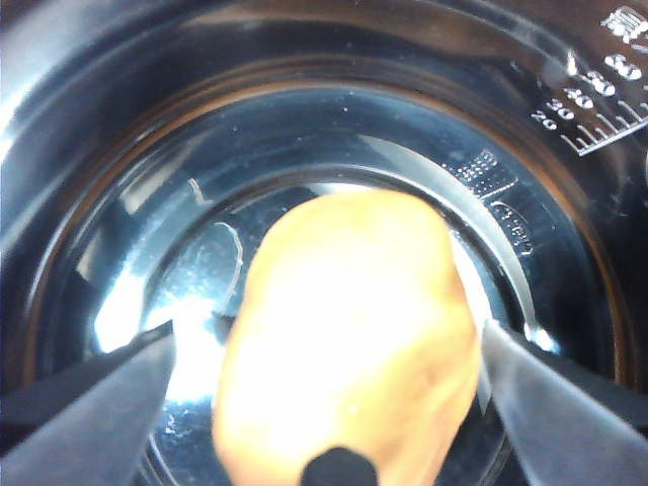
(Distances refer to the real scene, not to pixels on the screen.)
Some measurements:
the spot at (209,49) distance from the spot at (561,375):
4.5 in
the spot at (578,123) observed depth:
4.7 in
farther target (the spot at (209,49), the orange-brown potato at (349,335)):
the spot at (209,49)
d(the spot at (16,322), the orange-brown potato at (349,335)):
4.2 in
3D distance between the spot at (321,231) and the spot at (578,123):
2.9 in
depth at the spot at (561,375):
3.8 in
measured depth of the spot at (16,322):
5.3 in
